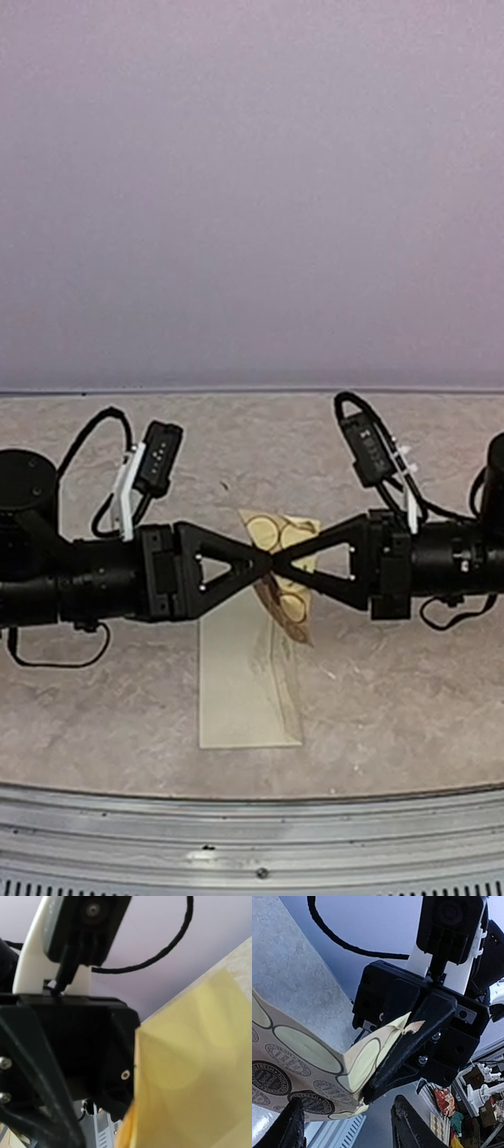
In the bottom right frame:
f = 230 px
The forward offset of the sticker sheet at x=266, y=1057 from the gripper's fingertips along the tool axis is 0.5 in.
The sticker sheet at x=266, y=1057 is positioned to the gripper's left.
